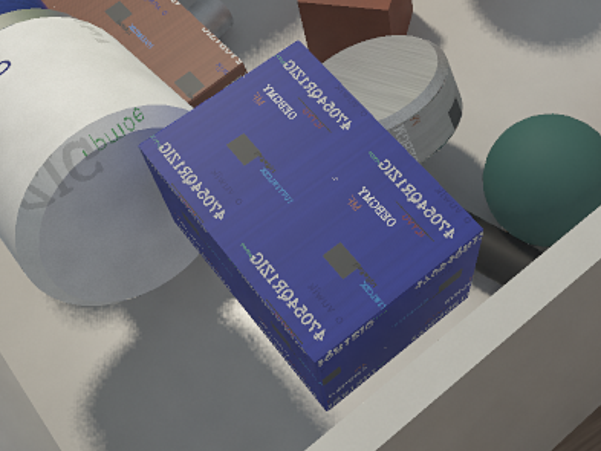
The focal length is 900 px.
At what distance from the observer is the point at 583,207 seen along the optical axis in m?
0.42

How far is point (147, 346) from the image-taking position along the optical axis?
476mm

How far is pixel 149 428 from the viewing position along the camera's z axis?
0.45 meters

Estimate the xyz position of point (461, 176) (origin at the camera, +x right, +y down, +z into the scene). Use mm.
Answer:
(90, -27, 499)

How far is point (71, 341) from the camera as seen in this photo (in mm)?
485

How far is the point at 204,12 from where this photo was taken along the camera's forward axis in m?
0.56

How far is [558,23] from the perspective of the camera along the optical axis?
0.55 m

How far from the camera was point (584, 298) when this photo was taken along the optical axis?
0.29 m

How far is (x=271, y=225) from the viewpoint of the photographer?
11.27 inches

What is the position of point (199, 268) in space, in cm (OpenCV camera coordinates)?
(-5.4, 2.3, 49.6)

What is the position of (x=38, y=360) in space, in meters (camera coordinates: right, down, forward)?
(-0.134, 0.069, 0.482)

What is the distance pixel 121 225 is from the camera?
0.34m
